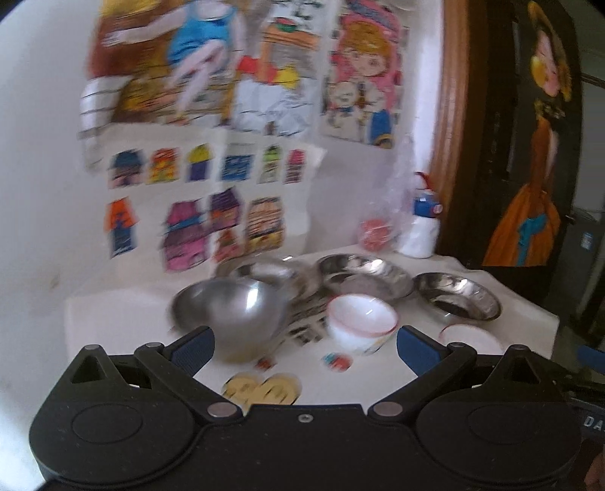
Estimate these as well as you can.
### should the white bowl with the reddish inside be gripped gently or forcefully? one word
gently

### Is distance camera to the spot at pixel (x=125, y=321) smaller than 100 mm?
No

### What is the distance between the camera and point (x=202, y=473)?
38 mm, roughly.

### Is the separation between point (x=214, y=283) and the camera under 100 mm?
No

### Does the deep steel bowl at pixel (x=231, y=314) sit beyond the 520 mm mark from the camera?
No

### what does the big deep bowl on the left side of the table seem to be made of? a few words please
shiny metal, probably steel

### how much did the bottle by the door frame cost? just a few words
can't tell from the photo

